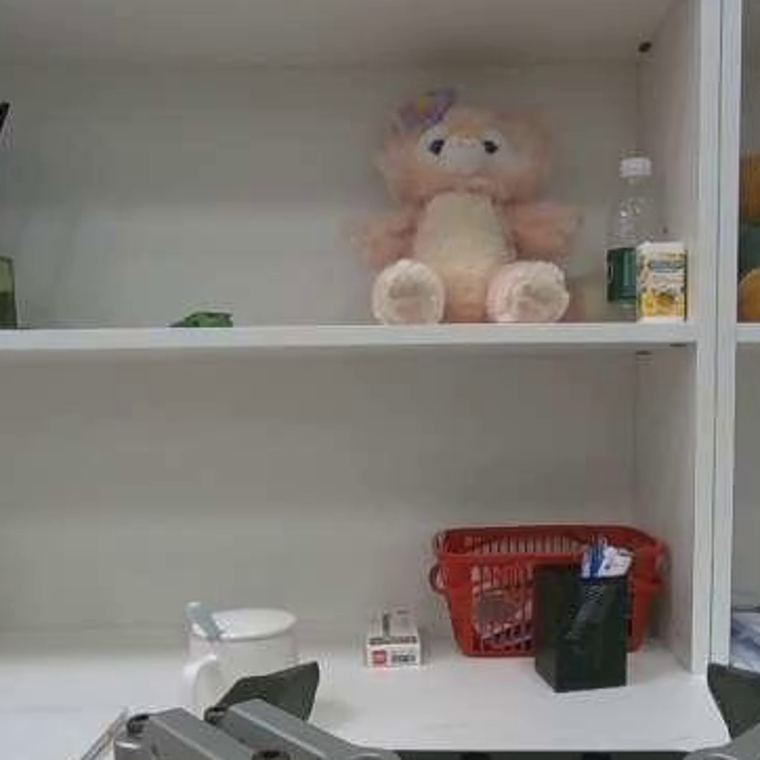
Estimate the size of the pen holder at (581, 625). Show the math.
True size ≈ 10.5 cm
Opposite edges: (581, 580), (581, 689)
Size in the image = 689 - 580 = 109 px
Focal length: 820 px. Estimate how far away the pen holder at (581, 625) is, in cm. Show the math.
Depth = focal length * true size / size in the image = 820 * 10.5 / 109 = 79.0 cm
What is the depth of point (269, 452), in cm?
100.9
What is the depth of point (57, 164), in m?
0.959
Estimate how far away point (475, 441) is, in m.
1.020
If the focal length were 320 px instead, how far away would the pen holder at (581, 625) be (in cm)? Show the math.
Depth = focal length * true size / size in the image = 320 * 10.5 / 109 = 30.8 cm
